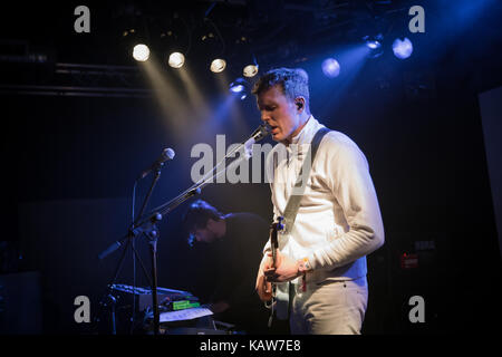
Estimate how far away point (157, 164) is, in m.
2.578
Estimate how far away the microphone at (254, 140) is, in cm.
221.9
